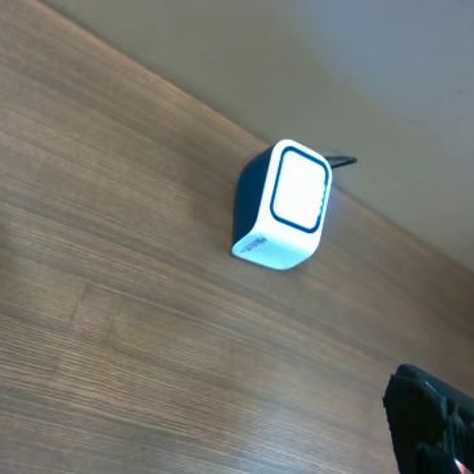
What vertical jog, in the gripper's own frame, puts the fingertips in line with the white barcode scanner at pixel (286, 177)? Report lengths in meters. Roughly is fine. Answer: 0.07 m down
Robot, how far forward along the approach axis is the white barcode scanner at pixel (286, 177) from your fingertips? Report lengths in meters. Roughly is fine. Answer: about 0.37 m
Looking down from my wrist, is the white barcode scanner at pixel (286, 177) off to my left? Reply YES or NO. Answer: NO
